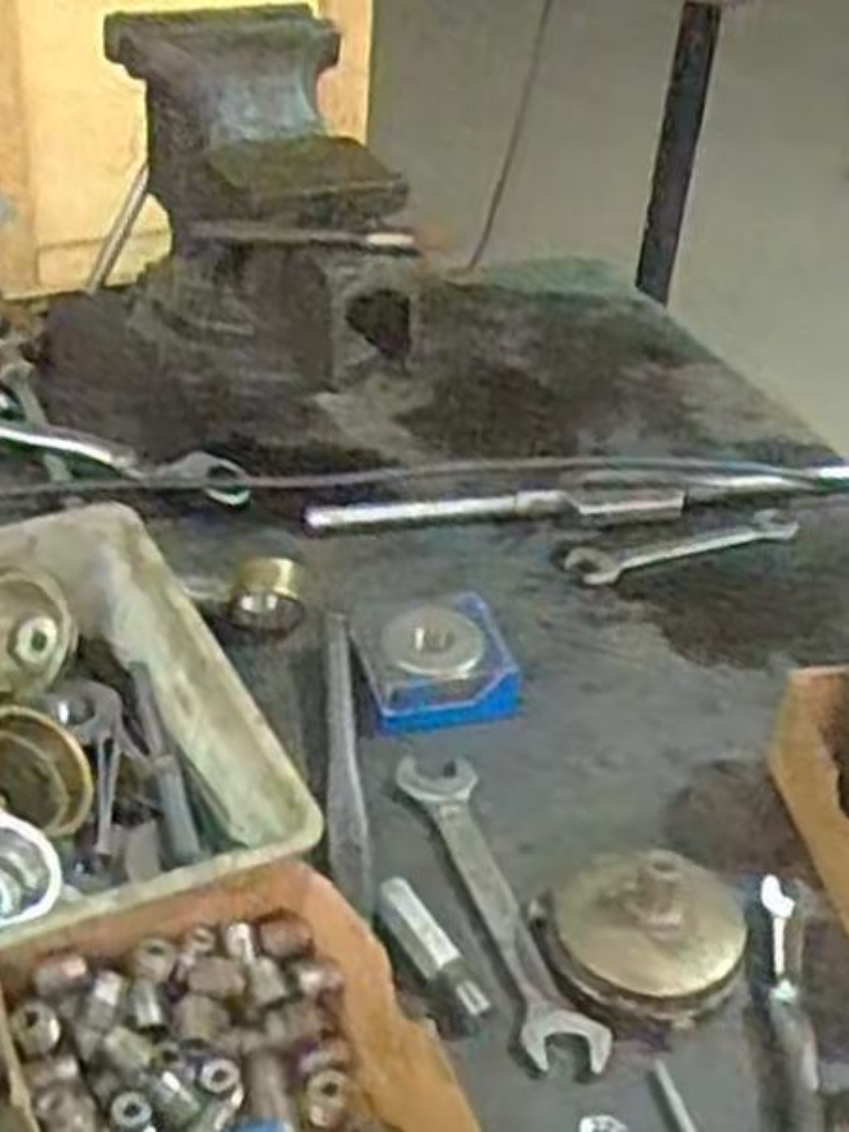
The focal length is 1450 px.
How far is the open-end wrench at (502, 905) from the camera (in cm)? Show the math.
Opposite edges: (436, 773), (594, 1076)
Real span across the view ≈ 14.5 cm
Span in pixels = √((594 - 436)² + (1076 - 773)²) = 342 px
Distance = focal length · real span / span in pixels = 1450 · 14.5 / 342 = 61.5 cm
